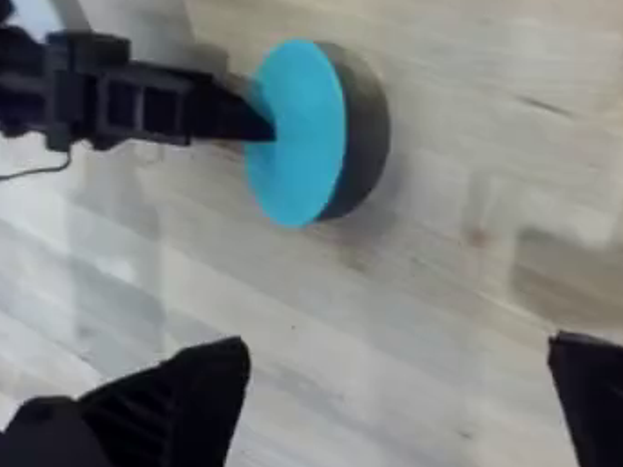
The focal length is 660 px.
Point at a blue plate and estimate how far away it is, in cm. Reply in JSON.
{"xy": [299, 100], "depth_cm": 41.1}
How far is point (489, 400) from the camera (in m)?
0.42
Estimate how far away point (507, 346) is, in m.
0.41
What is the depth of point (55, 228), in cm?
57.0
